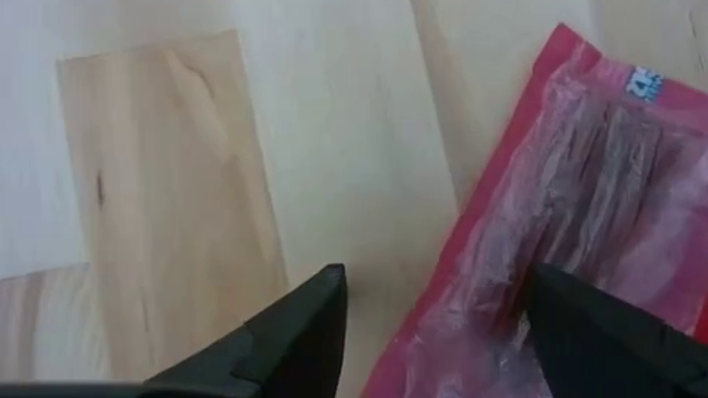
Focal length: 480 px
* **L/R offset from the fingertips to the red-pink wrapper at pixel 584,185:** right: 3.5 cm
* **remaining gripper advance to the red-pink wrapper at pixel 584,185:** 1.3 cm
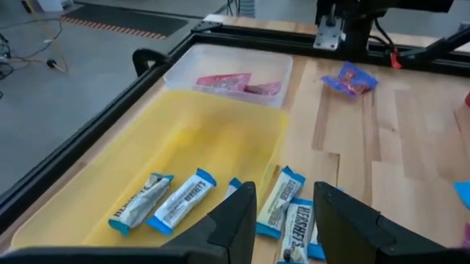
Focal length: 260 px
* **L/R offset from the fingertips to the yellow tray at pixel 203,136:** left: 10.0 cm
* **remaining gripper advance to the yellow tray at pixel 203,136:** 28.7 cm
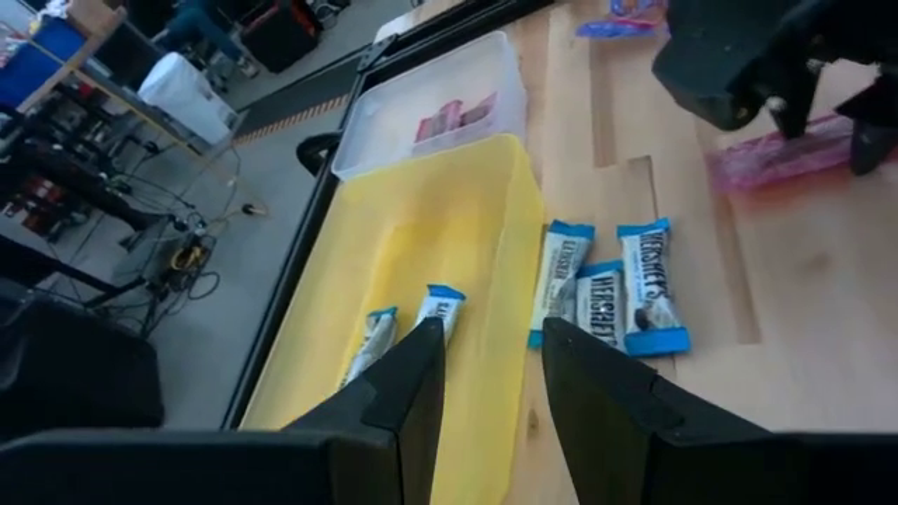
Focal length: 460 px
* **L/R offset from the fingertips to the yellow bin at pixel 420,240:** left: 4.2 cm
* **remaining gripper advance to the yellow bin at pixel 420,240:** 30.8 cm
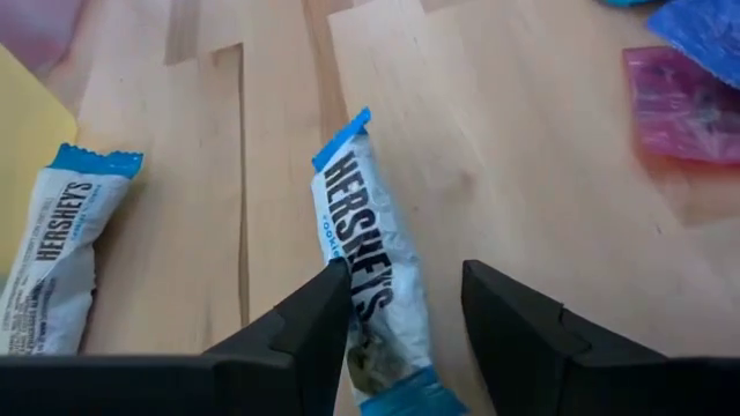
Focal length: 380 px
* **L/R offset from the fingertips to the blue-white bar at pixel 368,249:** left: 1.1 cm
